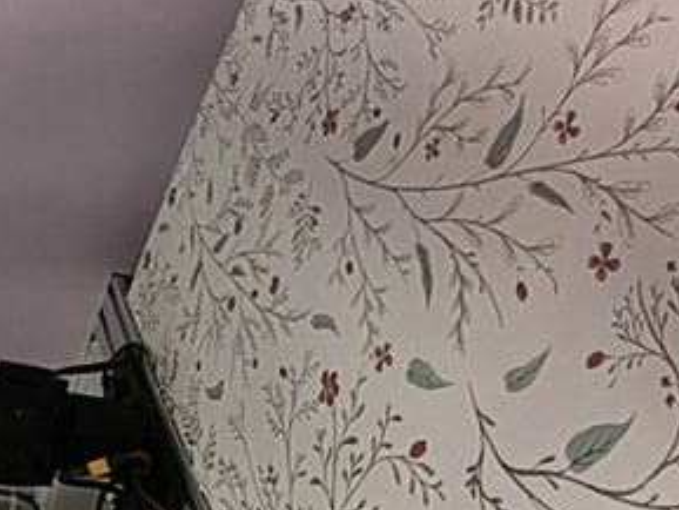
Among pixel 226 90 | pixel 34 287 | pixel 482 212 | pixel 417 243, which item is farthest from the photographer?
pixel 34 287

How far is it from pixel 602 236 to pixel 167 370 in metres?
0.402

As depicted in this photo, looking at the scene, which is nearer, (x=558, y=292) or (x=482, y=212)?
(x=558, y=292)

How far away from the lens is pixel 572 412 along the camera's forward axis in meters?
0.278

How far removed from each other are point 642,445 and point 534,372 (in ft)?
0.193

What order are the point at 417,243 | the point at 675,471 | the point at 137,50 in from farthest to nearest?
the point at 137,50
the point at 417,243
the point at 675,471

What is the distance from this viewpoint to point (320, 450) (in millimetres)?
407

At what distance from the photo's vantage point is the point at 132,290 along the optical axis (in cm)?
72.4

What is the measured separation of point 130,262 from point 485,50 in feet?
1.657

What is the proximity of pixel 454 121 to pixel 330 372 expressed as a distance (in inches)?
5.67

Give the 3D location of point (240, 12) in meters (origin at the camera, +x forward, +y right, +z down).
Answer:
(0.660, -0.082, -0.206)

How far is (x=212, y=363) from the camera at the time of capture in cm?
54.1

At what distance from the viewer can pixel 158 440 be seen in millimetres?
573

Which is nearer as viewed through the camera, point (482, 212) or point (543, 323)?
point (543, 323)

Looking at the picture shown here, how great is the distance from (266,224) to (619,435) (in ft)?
1.017

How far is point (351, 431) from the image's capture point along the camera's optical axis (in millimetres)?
389

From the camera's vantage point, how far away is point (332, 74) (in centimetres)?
49.4

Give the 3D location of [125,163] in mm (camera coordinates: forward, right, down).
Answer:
(732, -200, -87)

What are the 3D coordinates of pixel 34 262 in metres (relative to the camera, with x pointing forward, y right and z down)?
(0.740, -0.295, 0.005)

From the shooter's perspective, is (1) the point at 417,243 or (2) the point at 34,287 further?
(2) the point at 34,287

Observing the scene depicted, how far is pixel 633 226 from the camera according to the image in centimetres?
27.6

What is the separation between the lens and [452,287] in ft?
1.158

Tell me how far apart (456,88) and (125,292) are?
46.2 centimetres
